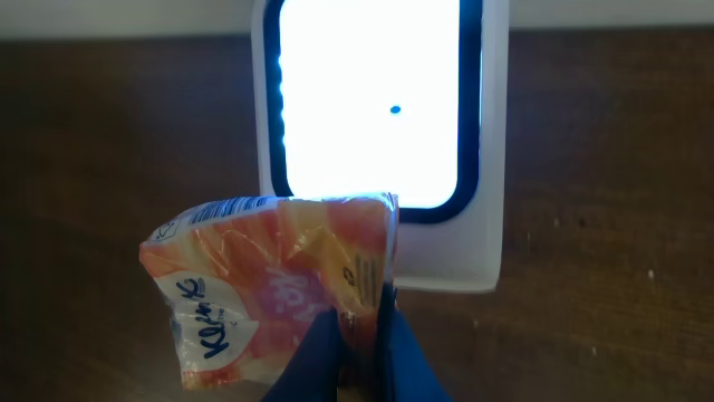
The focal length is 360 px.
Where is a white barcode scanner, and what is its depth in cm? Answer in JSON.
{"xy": [380, 70], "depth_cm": 12.0}
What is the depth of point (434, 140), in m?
0.117
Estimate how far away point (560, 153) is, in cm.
17.1
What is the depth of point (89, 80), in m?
0.299
